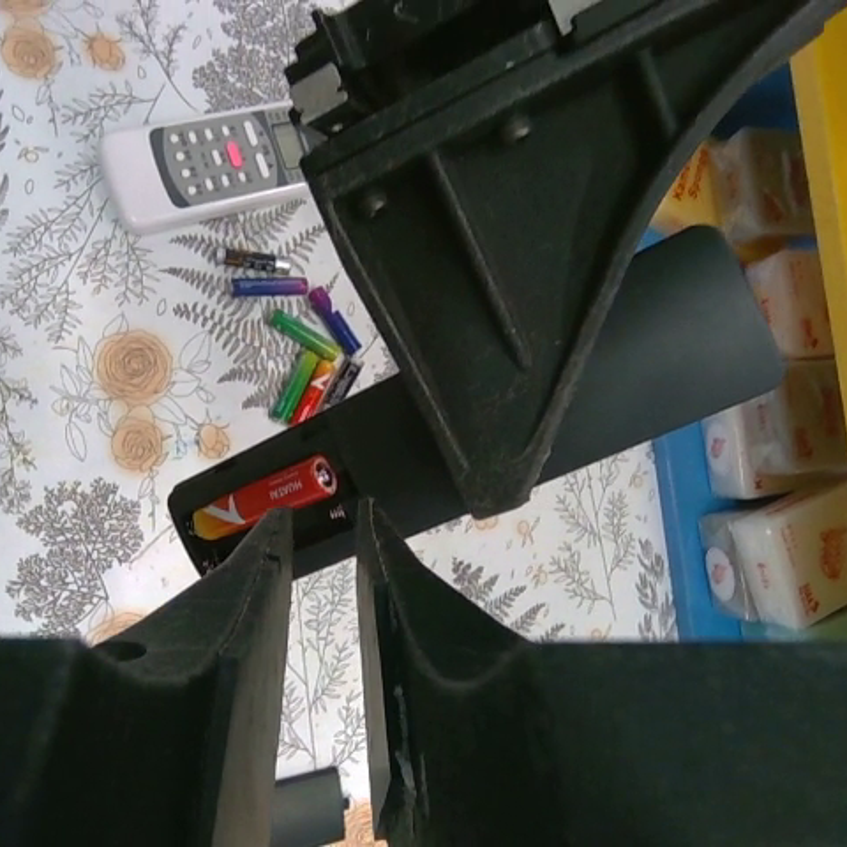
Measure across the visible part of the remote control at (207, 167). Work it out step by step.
Actual span ≈ 5.2 cm
Opposite edges: (196, 121), (219, 215)
Span in pixels = √((219 − 196)² + (215 − 121)²) = 97 px
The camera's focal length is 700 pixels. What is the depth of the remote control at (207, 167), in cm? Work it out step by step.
Depth = focal length × actual span / span in pixels = 700 × 5.2 / 97 = 37.5 cm
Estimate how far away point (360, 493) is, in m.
0.171
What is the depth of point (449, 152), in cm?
12.8
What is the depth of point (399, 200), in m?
0.139
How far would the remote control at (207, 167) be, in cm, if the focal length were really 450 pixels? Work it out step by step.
Depth = focal length × actual span / span in pixels = 450 × 5.2 / 97 = 24.1 cm
